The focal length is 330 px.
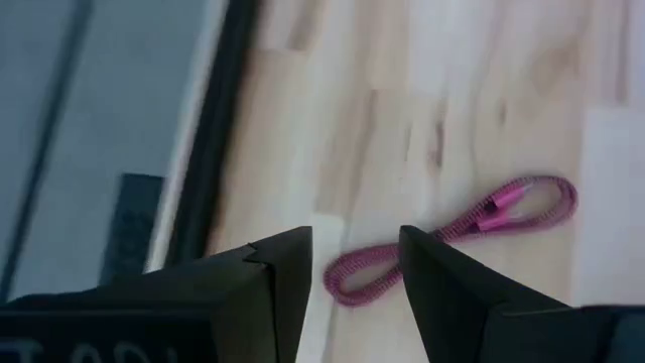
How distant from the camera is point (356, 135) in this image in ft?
0.699

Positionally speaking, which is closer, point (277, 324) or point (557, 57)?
point (277, 324)

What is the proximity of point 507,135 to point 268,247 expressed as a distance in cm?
17.0

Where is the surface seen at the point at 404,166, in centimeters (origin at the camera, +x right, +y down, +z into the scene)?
(4.9, -1.1, 20.4)

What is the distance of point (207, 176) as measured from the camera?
22.6 centimetres

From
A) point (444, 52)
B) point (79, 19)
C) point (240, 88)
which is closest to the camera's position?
point (444, 52)

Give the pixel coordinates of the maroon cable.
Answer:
(455,234)

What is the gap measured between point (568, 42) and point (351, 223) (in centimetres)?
16.9

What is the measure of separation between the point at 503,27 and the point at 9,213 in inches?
69.38

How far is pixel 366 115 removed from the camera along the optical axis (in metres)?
0.213

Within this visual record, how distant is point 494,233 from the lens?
187 mm

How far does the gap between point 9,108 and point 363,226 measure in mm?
1793

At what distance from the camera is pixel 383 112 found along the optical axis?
0.692 feet

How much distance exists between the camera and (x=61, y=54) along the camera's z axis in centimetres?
131.0

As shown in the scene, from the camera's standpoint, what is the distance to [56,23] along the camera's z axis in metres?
1.339

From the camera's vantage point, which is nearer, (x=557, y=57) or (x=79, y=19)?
(x=557, y=57)

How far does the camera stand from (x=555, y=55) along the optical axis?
0.634 feet

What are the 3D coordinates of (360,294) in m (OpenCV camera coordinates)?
(0.021, 0.067, 0.200)
